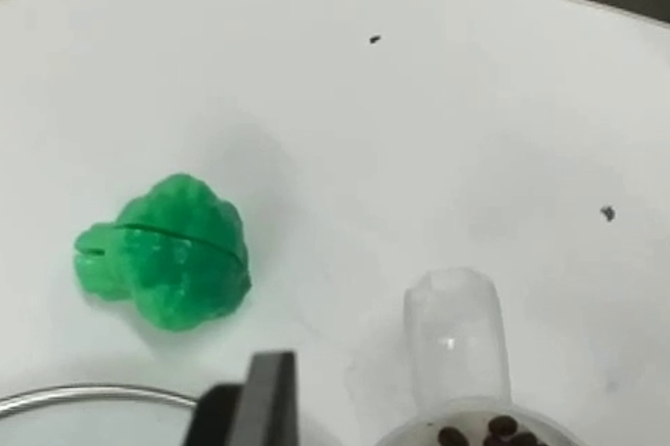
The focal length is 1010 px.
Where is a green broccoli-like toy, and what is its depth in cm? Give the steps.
Pixel: (181, 254)
Opposite edges: (129, 203), (206, 322)
Size in the image = sqrt((206 - 129)**2 + (322 - 203)**2) = 142 px
Actual size ~ 4.8 cm
Distance from the camera = focal length * actual size / size in the image = 1010 * 4.8 / 142 = 34.1 cm
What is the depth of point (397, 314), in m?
0.378
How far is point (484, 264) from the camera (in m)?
0.376
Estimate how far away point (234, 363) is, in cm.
38.3
